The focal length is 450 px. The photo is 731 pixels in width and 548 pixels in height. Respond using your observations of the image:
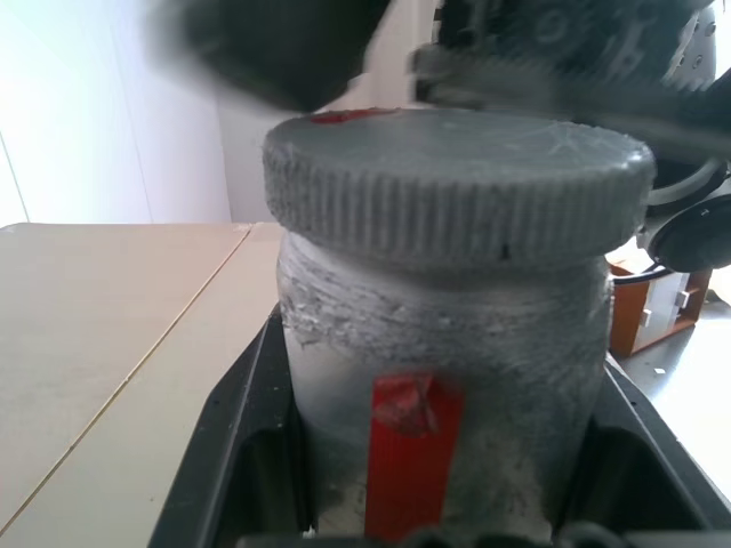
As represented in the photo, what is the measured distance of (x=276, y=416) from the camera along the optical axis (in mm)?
60

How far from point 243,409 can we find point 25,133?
95.8 cm

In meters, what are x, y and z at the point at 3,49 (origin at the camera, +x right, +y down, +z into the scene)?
(-0.603, -0.379, 0.737)

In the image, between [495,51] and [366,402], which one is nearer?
[366,402]

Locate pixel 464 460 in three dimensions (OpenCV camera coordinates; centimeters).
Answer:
(1.2, 2.3, 5.7)

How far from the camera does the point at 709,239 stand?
23.6 cm

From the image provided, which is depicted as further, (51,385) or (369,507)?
(51,385)

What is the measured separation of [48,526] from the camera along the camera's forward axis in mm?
238

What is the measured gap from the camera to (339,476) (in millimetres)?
61

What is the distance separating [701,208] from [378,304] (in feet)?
0.809

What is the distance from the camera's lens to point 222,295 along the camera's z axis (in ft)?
1.594

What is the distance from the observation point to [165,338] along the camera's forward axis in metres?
0.407

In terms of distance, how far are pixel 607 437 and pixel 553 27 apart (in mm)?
71

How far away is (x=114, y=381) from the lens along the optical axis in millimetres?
349

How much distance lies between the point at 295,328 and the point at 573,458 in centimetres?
4.3

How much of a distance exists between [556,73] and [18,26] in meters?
1.009

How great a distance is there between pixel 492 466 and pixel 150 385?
1.142ft

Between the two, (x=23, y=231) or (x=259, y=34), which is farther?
(x=23, y=231)

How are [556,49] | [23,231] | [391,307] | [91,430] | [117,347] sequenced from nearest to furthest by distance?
1. [391,307]
2. [556,49]
3. [91,430]
4. [117,347]
5. [23,231]

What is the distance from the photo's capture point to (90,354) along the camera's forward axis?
0.383m

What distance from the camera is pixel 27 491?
25.7 centimetres

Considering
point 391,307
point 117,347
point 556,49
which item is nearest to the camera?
point 391,307

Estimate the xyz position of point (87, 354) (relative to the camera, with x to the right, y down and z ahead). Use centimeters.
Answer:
(-24.0, 6.8, 38.3)
